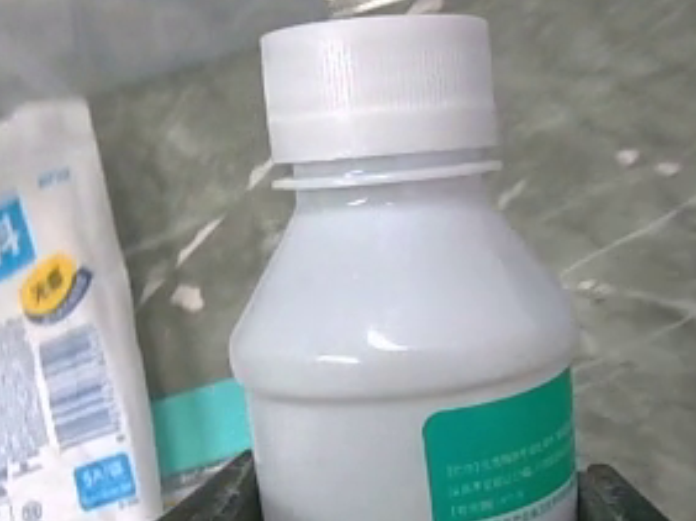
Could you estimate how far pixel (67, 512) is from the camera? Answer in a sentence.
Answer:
Measured from the camera, pixel (67, 512) is 23.6 cm away.
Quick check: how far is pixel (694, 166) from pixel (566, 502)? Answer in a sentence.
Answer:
The real-world distance between pixel (694, 166) and pixel (566, 502) is approximately 15.0 cm.
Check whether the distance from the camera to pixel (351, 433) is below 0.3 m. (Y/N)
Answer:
Y
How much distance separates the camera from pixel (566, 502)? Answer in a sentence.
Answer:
From the lens, pixel (566, 502) is about 12.0 cm away.
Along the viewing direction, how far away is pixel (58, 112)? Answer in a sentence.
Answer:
From the viewpoint of this photo, pixel (58, 112) is 26.7 cm away.
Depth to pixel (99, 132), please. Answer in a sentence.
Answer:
From the viewpoint of this photo, pixel (99, 132) is 28.1 cm away.
